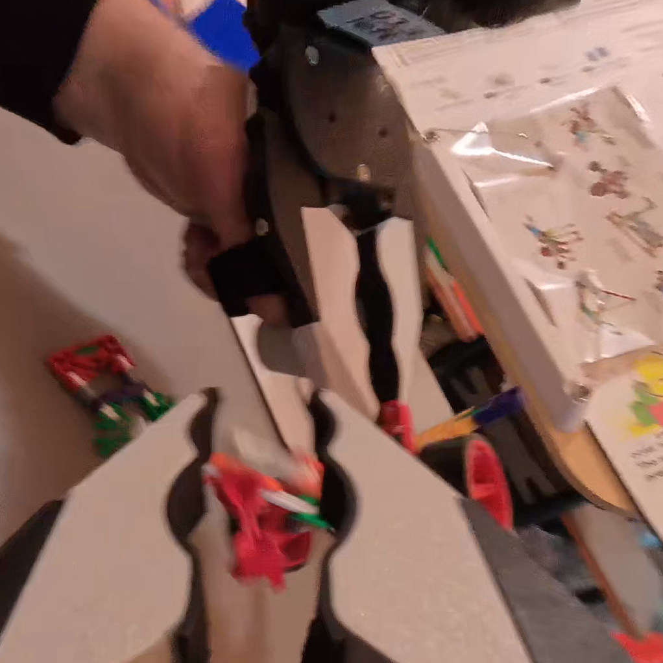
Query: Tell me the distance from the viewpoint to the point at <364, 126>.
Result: 22.7 cm
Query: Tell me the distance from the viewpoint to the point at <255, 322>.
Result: 43.6 cm
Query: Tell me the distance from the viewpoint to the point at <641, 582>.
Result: 174.4 cm
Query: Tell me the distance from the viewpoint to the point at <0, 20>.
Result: 22.5 cm
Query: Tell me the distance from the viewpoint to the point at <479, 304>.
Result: 35.2 cm
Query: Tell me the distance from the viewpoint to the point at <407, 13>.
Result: 19.8 cm
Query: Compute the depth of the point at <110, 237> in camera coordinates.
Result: 36.2 cm
